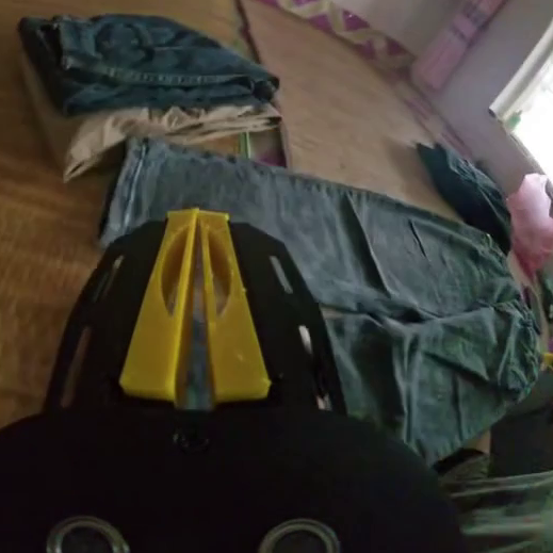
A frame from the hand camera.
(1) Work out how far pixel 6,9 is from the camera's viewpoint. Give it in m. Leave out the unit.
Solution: 0.316
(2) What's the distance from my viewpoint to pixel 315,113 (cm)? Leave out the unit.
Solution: 72.5
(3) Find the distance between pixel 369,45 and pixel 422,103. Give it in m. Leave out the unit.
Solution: 0.605
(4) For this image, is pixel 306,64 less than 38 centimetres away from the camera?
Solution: No
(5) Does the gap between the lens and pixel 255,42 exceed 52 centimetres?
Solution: Yes
